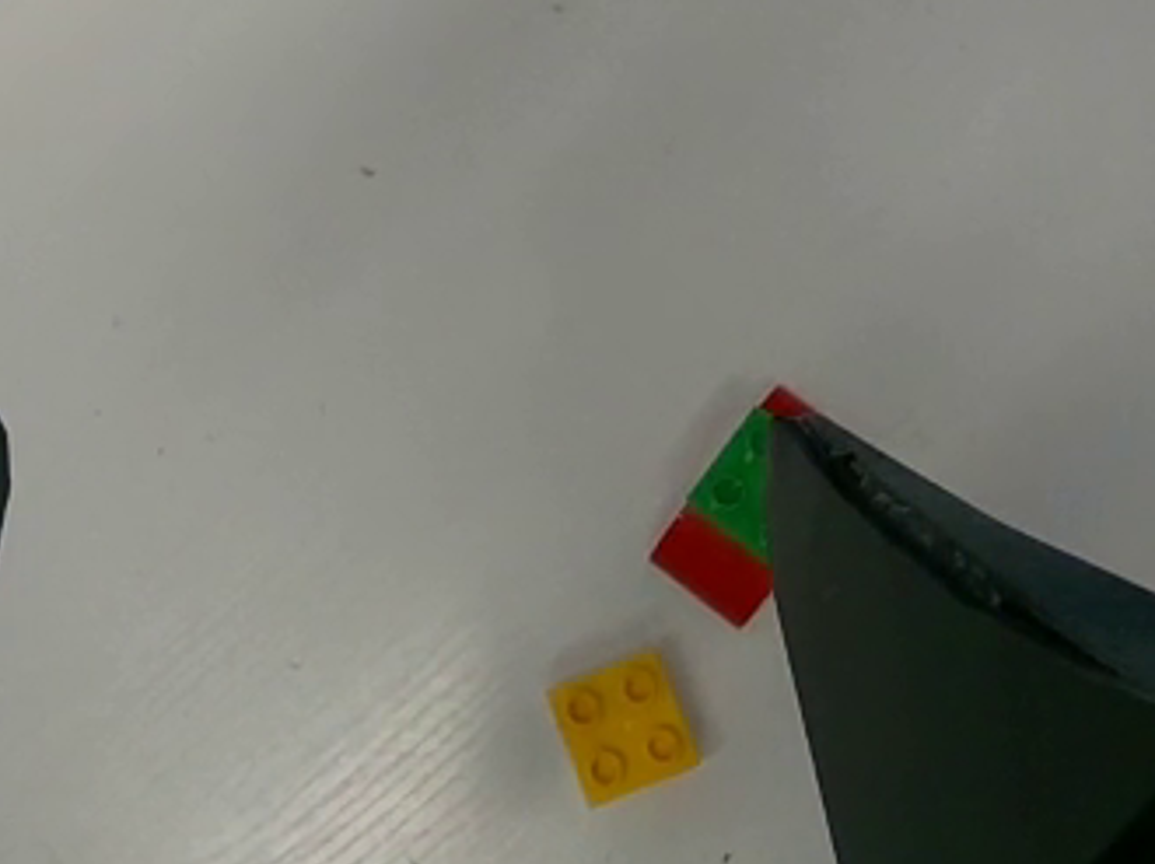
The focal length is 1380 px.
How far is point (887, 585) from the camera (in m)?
0.108
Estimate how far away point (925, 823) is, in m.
0.100
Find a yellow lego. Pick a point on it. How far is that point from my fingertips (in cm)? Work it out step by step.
Where the fingertips would meet: at (378, 434), depth: about 14.9 cm
Yellow lego: at (621, 718), depth: about 36.0 cm
Ahead = object depth - fingertip depth = 36.0 - 14.9 = 21.1 cm
Right of the fingertips: about 5.6 cm
Down from the fingertips: about 10.0 cm
Distance = sqrt(ahead^2 + right^2 + down^2) = sqrt(21.1^2 + 5.6^2 + 10.0^2) = 24.0 cm
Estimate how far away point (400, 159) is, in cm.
43.5
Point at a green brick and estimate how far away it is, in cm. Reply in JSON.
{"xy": [729, 498], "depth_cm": 35.3}
